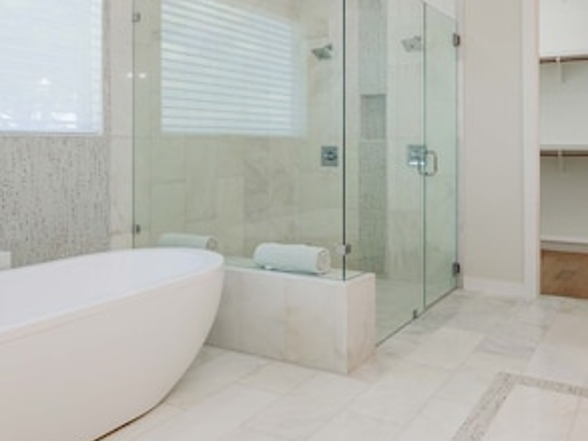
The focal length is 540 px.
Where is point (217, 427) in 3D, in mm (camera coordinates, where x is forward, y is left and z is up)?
(2312, 264, -777)

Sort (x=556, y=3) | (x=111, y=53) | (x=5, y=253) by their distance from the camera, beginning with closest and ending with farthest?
(x=5, y=253) → (x=111, y=53) → (x=556, y=3)

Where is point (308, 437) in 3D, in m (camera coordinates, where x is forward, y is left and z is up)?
(2.18, -0.08, -0.79)

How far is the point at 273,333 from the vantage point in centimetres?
289

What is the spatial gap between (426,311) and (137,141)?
81.6 inches

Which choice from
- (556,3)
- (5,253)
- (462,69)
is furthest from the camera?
(556,3)

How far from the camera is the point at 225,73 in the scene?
3249 mm

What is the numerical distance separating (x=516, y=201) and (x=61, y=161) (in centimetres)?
281

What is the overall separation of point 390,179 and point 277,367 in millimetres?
1255

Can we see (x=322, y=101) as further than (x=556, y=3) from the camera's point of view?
No

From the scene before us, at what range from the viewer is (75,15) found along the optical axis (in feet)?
9.79

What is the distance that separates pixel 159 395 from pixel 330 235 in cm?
103

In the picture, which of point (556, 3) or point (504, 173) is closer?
point (504, 173)

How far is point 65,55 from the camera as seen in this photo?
2.97 meters

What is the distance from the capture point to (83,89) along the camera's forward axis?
120 inches

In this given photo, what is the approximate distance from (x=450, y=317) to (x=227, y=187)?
159 cm

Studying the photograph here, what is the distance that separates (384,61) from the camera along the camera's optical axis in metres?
3.11

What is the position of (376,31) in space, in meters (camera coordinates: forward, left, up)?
(3.02, -0.49, 1.12)

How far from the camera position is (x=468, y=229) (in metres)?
3.86

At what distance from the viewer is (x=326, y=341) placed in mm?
2721

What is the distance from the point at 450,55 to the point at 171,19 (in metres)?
1.90

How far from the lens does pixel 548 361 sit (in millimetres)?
2674
